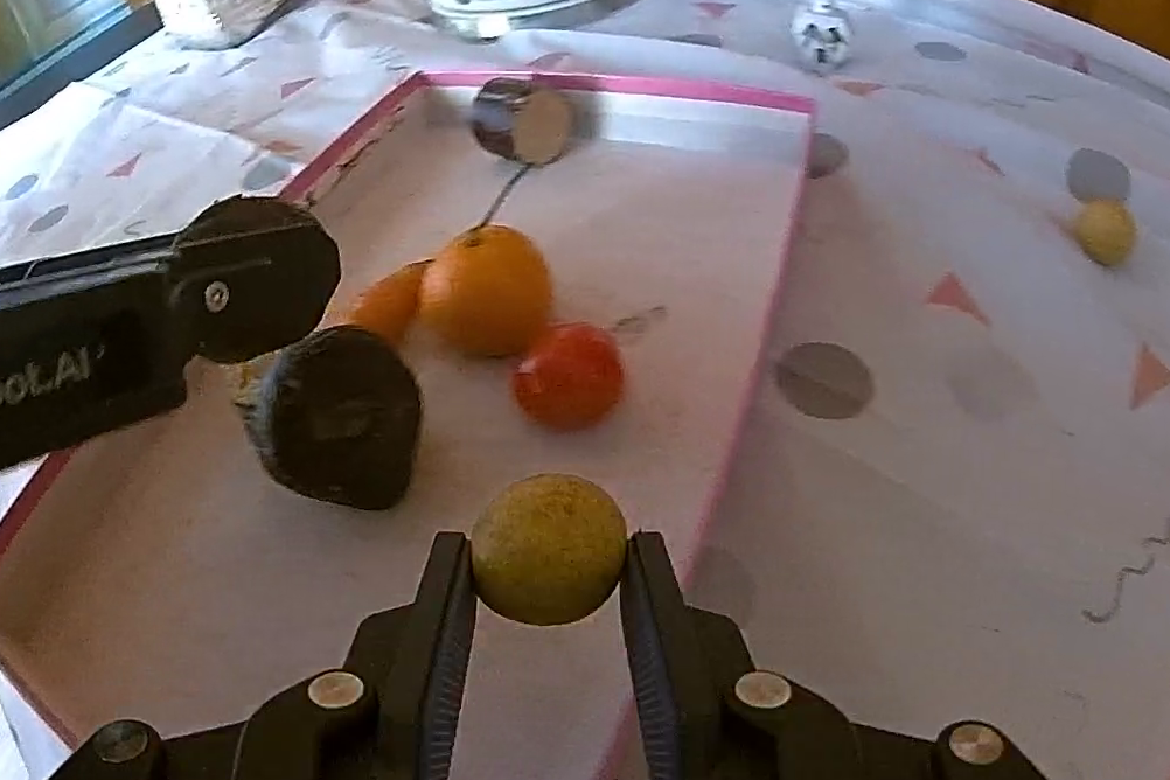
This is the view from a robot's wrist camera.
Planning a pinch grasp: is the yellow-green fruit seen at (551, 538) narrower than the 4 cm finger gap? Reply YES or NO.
YES

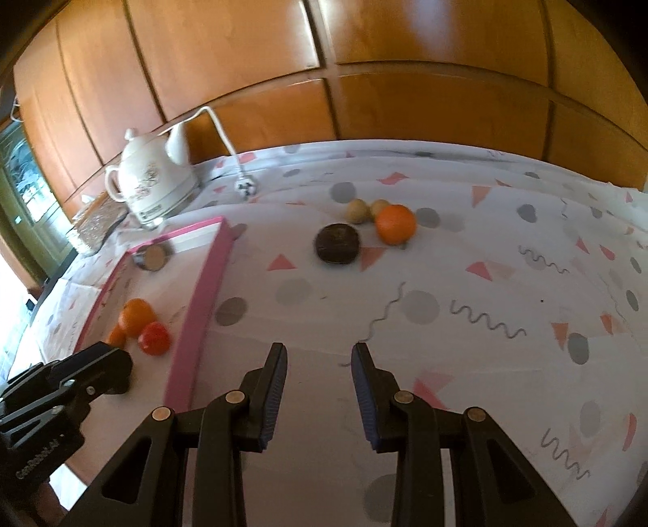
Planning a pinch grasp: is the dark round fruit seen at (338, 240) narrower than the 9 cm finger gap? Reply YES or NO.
YES

